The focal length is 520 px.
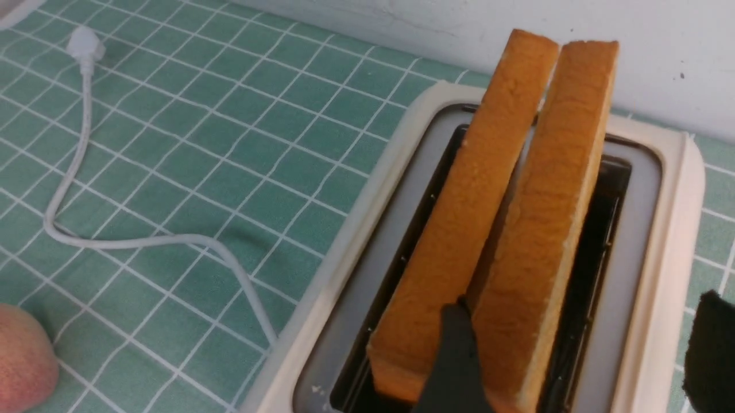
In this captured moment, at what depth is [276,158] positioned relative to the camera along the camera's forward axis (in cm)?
46.3

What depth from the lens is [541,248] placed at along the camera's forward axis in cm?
13.4

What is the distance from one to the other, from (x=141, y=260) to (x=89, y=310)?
5.2 cm

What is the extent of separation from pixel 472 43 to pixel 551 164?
34.9 cm

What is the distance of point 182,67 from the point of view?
1.834 ft

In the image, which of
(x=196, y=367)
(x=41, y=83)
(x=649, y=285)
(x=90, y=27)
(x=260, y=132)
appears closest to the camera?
(x=649, y=285)

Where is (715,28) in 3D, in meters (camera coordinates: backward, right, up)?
(-0.350, 0.226, 0.126)

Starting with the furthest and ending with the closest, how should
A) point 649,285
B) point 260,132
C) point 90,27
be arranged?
point 90,27
point 260,132
point 649,285

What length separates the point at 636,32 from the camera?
38.1 cm

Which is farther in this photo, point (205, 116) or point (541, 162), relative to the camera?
point (205, 116)

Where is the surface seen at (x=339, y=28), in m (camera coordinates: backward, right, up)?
(-0.552, -0.042, 0.198)

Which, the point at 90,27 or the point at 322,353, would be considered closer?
the point at 322,353

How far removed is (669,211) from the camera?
182mm

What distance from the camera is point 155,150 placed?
493 mm

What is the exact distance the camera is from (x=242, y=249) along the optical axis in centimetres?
41.3

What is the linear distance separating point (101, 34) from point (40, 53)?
7.6 centimetres

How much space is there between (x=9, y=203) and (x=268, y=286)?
0.931 ft

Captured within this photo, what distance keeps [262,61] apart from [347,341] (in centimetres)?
43.0

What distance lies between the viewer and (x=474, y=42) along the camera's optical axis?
0.465 meters

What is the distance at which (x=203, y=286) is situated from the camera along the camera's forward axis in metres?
0.399

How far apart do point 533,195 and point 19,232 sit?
1.569ft

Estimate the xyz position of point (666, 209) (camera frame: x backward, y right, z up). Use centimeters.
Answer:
(-18.3, 10.1, 0.2)

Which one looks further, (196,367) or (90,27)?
(90,27)
